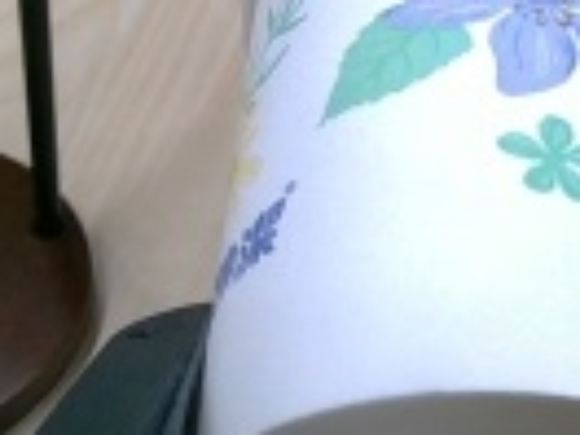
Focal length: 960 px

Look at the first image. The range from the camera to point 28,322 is 9 inches.
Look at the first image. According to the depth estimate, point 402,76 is 3 inches from the camera.
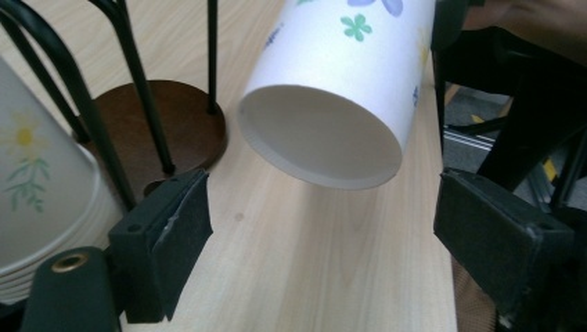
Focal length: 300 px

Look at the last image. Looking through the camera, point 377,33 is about 3 inches away.
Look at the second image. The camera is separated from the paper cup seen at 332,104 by 3 inches.
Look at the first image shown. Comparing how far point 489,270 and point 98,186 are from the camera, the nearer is point 489,270.
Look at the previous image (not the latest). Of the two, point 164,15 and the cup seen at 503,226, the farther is point 164,15.
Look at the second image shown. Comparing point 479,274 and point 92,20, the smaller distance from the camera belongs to point 479,274.
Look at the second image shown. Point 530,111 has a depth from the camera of 15 inches.
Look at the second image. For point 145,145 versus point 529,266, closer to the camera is point 529,266.
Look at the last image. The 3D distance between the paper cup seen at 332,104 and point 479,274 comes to 2 inches.
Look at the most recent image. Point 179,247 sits 3 inches from the camera.
